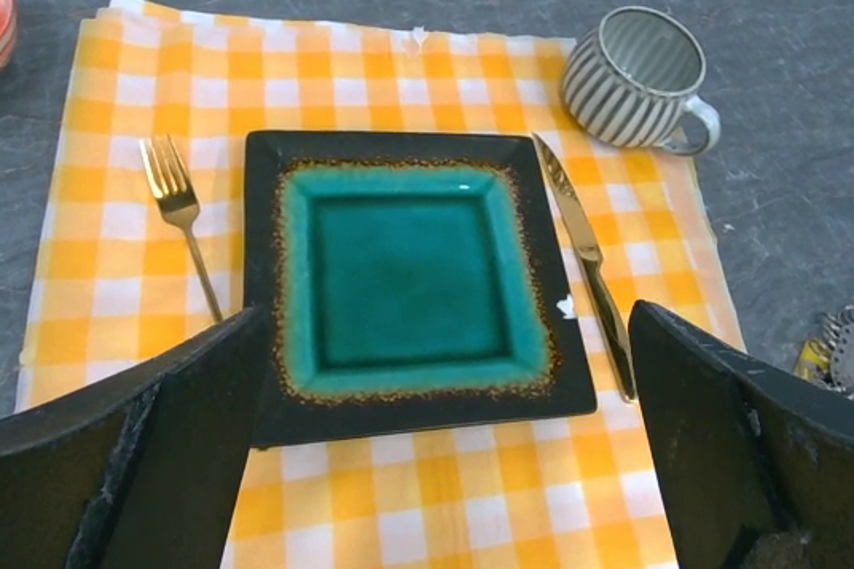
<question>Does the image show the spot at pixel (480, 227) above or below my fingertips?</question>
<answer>above</answer>
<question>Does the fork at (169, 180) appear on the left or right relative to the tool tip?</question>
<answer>left</answer>
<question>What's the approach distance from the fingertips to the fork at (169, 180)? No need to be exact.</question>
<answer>21 centimetres</answer>
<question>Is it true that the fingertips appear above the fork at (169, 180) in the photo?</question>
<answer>no</answer>
